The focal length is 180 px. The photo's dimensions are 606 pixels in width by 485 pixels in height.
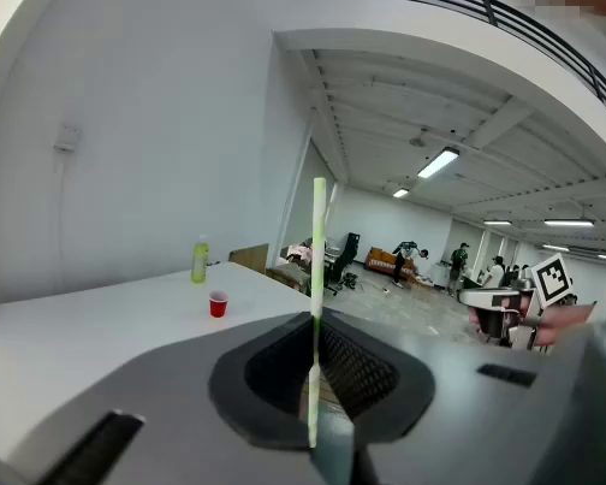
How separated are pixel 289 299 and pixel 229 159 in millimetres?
905

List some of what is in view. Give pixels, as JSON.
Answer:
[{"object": "straw", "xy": [316, 285]}]

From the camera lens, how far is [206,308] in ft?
2.03

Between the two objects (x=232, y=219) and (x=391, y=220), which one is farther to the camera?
(x=391, y=220)

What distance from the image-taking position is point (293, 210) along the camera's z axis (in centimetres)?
279.6

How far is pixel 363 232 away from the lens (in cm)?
516.5

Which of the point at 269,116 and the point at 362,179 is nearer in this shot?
the point at 269,116

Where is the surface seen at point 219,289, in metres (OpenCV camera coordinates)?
(-0.373, 0.212, 0.768)

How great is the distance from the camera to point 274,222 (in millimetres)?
1947

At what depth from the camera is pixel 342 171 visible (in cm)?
438.9

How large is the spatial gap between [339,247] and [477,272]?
14.671ft

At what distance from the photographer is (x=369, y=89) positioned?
1.46 m

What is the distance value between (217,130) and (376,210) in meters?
4.89

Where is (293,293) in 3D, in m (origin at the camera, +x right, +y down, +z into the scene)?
(-0.048, 0.263, 0.930)

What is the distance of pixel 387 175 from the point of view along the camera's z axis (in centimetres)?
394.5

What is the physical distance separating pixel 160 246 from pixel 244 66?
112.7cm

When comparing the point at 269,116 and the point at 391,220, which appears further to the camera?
the point at 391,220

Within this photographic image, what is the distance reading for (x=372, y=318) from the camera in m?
2.74
